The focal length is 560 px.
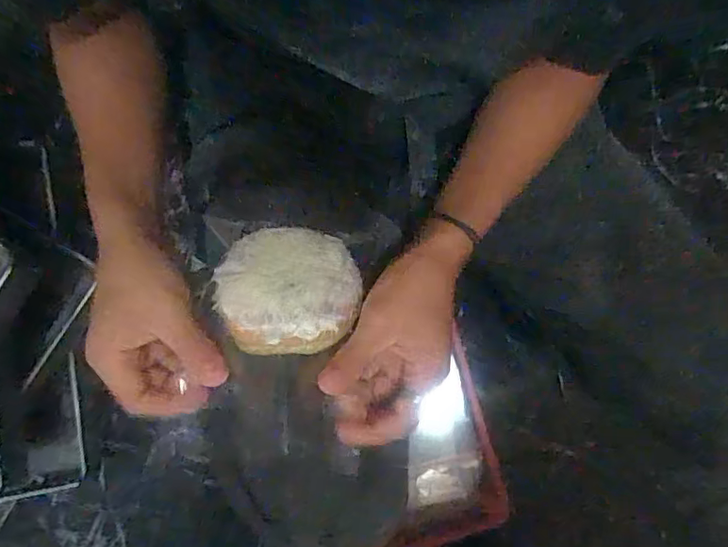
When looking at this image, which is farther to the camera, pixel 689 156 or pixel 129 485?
pixel 689 156

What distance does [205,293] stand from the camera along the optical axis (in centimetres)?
37.0

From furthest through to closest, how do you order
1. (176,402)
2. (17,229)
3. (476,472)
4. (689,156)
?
(689,156) → (476,472) → (17,229) → (176,402)

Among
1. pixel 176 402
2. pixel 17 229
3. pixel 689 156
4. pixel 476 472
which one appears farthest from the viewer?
pixel 689 156

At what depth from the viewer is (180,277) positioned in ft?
1.137

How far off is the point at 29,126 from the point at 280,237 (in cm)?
45.9

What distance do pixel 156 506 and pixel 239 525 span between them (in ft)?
0.372

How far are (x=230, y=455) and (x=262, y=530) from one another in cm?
10.9

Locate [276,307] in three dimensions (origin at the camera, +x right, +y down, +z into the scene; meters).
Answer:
(-0.054, 0.021, 0.345)

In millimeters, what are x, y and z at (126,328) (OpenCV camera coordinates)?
(-142, 33, 333)

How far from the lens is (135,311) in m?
0.337

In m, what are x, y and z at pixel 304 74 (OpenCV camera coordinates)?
(-0.052, -0.174, 0.486)

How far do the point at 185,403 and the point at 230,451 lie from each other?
47.8cm

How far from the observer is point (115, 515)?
0.726m

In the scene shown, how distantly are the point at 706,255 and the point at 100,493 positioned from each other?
0.927 m

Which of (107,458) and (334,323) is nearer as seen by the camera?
(334,323)

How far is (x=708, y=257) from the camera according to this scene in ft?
2.784

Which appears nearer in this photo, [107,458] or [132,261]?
[132,261]

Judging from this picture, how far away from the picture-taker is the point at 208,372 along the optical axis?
1.079 ft

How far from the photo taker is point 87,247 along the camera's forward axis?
0.700 m

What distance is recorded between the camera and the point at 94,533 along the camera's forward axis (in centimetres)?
72.3

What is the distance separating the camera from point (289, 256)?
0.369 meters

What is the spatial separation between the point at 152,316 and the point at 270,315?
7.1 cm
